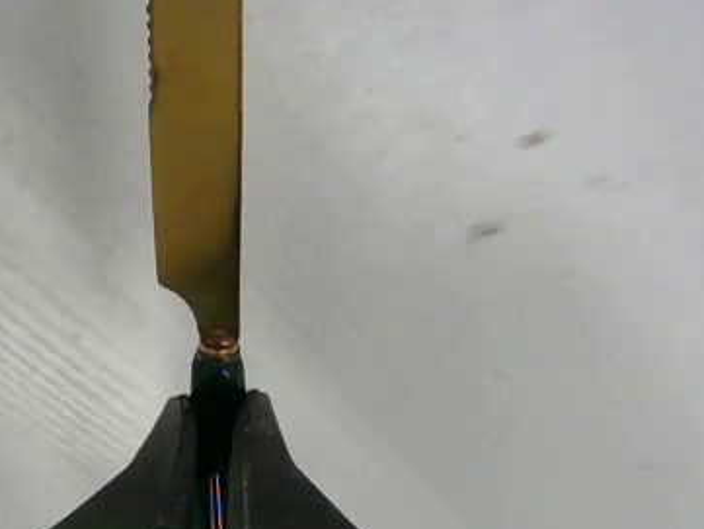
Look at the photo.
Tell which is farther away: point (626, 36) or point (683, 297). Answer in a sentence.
Point (683, 297) is the farther one.
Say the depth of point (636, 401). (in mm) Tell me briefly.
Somewhere near 252mm.
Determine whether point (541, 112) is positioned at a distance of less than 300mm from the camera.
Yes
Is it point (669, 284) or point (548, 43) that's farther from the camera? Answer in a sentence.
The farther one is point (669, 284).
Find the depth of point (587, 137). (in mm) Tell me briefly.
Maybe 214mm.
